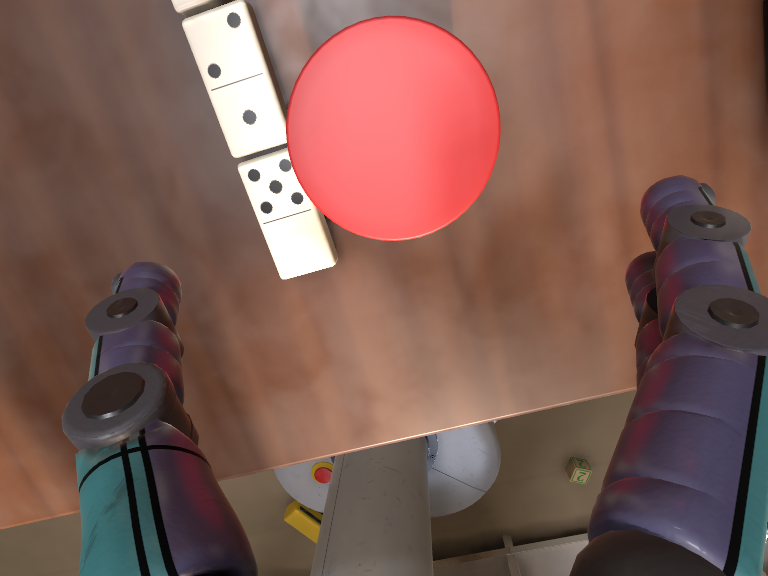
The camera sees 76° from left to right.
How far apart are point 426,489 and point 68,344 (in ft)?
1.867

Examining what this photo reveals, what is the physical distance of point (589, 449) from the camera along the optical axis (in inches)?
44.34

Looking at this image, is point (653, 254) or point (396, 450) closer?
point (653, 254)

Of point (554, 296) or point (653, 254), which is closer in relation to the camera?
point (653, 254)

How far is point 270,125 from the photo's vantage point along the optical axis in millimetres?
190

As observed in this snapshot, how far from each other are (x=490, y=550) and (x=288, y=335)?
124.3cm

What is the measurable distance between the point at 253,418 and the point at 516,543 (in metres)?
1.209

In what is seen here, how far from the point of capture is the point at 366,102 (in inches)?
5.58

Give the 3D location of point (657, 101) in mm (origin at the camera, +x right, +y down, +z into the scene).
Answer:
(107, -73, 191)

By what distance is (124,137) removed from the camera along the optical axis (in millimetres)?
205

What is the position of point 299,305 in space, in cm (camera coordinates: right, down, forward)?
(-4.0, 0.8, 22.8)

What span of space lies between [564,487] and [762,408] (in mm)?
1278

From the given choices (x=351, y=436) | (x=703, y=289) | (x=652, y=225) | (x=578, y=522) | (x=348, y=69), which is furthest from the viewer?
(x=578, y=522)

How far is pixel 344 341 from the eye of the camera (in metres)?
0.234

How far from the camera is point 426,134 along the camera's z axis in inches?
5.67

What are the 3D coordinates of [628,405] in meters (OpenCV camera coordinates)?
(0.542, 0.260, 1.081)

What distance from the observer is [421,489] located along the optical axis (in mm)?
677

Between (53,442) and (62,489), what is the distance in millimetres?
32

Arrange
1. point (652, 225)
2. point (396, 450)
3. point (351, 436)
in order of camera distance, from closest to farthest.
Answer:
point (652, 225) < point (351, 436) < point (396, 450)

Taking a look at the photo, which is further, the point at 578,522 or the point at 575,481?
the point at 578,522

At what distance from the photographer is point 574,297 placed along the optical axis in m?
0.221

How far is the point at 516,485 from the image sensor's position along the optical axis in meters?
1.171

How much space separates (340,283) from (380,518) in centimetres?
46.2
